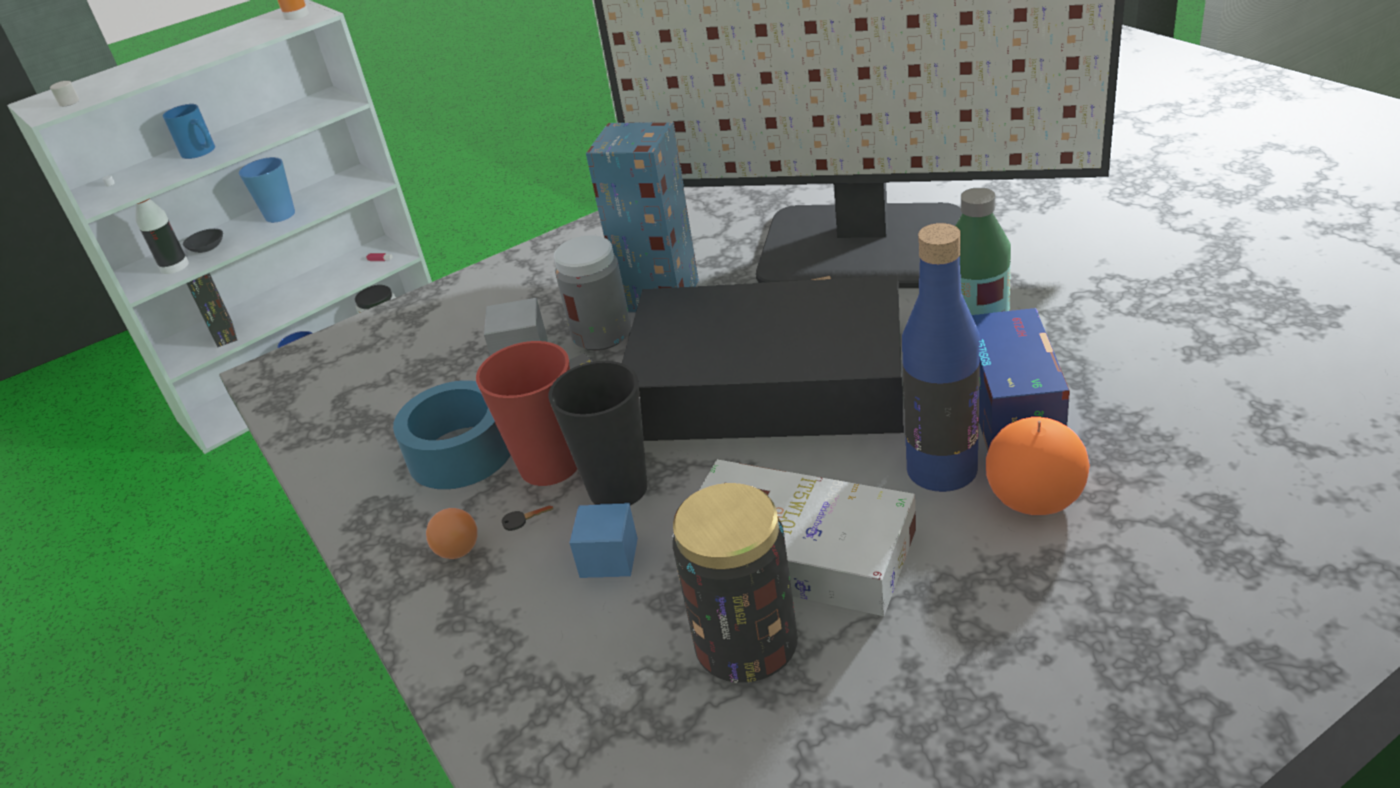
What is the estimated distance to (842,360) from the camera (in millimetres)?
1009

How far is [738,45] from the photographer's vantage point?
1.156 meters

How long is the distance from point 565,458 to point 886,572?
321mm

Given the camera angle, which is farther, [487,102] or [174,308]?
[487,102]

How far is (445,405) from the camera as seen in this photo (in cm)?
109.5

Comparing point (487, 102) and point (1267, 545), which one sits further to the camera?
point (487, 102)

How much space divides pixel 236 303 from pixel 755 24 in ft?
5.372

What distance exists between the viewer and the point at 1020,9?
1.076m

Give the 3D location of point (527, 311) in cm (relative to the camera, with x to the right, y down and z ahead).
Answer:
(-17.7, -8.5, 116.8)

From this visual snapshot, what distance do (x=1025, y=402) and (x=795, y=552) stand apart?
0.234m

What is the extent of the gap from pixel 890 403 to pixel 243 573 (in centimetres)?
143.6

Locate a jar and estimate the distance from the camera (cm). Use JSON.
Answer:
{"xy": [592, 292], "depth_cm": 113.9}

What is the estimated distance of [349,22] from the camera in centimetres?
442.9

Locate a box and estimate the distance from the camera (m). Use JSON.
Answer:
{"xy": [769, 359], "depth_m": 1.026}

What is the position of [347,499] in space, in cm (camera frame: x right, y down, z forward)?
(-32.6, 9.8, 105.3)

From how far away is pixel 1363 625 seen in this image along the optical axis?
792 mm

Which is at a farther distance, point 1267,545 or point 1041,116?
point 1041,116

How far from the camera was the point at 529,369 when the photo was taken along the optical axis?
1028 millimetres

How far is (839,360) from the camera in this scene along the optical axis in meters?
1.010
